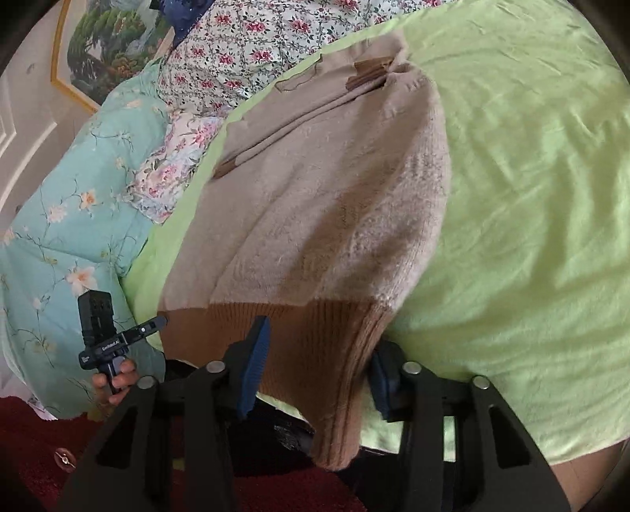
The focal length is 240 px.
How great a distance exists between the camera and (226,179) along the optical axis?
41.4 cm

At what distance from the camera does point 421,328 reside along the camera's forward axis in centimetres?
9.2

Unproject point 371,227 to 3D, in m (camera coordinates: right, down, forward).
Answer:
(0.026, -0.014, 0.105)

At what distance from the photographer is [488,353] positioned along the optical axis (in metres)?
0.069

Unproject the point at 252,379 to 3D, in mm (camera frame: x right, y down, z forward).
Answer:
(-22, 44, 80)

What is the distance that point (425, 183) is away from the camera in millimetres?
97

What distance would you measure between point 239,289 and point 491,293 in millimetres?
176

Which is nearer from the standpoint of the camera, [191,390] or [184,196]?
[191,390]

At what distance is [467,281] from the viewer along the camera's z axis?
0.282 ft

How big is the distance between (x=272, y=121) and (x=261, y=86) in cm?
37.9

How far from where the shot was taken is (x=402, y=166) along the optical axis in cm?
10.9

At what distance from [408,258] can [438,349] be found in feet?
0.130

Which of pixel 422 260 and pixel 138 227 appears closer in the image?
pixel 422 260

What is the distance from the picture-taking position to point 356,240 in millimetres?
108

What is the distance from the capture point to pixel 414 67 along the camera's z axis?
0.185m

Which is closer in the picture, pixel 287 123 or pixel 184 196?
pixel 287 123

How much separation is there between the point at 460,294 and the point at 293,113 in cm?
35.3
